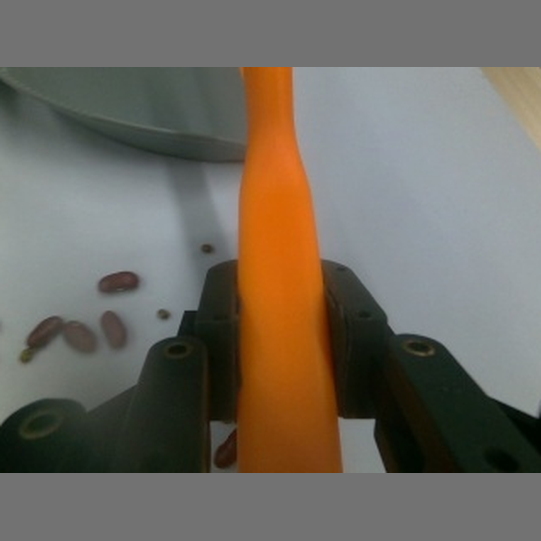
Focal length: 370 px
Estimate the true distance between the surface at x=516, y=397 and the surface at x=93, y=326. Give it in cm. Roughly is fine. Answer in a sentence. A string stretched from the surface at x=516, y=397 to the surface at x=93, y=326 would measure 18 cm.
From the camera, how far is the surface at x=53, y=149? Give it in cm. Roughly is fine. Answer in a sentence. In camera coordinates, the surface at x=53, y=149 has a depth of 17 cm.
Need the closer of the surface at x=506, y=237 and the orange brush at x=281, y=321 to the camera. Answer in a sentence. From the camera's viewpoint, the closer of the surface at x=506, y=237 and the orange brush at x=281, y=321 is the orange brush at x=281, y=321.
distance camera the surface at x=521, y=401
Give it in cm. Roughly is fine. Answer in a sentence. The surface at x=521, y=401 is at a depth of 17 cm.
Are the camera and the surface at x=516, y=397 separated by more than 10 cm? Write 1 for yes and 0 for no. 1
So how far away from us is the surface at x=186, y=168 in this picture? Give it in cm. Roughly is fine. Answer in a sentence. From the viewpoint of this photo, the surface at x=186, y=168 is 19 cm away.
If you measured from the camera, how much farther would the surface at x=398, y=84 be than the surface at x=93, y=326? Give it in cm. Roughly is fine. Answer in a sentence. The distance from the camera to the surface at x=398, y=84 minus the distance to the surface at x=93, y=326 comes out to 11 cm.
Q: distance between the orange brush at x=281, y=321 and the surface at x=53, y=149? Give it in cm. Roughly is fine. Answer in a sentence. Going straight from the orange brush at x=281, y=321 to the surface at x=53, y=149 covers 16 cm.
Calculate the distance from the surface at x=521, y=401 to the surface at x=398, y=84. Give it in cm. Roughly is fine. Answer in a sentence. distance from the surface at x=521, y=401 to the surface at x=398, y=84 is roughly 20 cm
